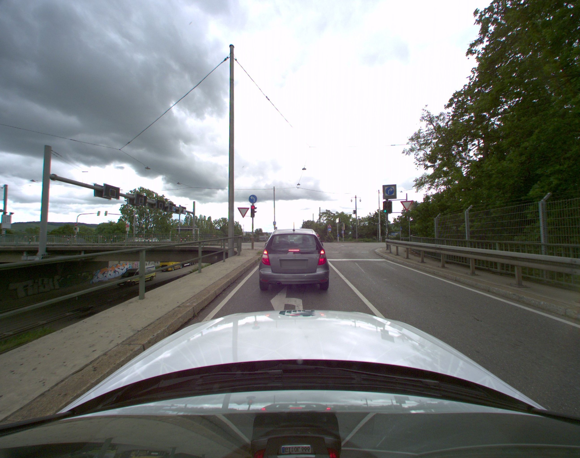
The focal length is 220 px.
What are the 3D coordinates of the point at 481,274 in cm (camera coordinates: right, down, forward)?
(551, 138, 639)

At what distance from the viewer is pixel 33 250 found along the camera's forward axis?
55.2 ft

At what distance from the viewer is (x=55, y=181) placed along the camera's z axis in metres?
17.4

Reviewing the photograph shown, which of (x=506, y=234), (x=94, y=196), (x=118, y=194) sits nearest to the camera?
(x=506, y=234)

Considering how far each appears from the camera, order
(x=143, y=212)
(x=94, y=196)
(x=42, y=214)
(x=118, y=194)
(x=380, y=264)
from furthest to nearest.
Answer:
1. (x=143, y=212)
2. (x=118, y=194)
3. (x=94, y=196)
4. (x=42, y=214)
5. (x=380, y=264)

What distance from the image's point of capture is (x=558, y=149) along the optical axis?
25.4ft

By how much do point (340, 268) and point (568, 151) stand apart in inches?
324

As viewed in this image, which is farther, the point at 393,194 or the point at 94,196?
the point at 94,196

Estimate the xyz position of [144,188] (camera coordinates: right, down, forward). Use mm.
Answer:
(-54148, -13963, 78559)

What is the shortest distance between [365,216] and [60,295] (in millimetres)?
60585

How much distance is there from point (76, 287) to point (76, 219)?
18.5 m

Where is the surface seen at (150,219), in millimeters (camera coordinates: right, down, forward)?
(-49611, -2788, 74696)

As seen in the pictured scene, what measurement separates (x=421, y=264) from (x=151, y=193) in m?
91.8

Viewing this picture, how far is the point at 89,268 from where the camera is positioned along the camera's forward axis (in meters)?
35.9

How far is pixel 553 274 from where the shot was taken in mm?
5050

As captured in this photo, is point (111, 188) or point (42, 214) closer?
point (42, 214)

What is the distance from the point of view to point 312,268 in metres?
5.19

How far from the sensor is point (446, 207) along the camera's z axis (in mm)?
16077

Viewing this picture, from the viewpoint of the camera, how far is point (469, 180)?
10.3 m

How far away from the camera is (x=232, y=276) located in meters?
6.32

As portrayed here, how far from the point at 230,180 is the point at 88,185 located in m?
17.8

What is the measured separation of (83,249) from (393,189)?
2377 cm

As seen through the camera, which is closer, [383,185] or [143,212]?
[383,185]
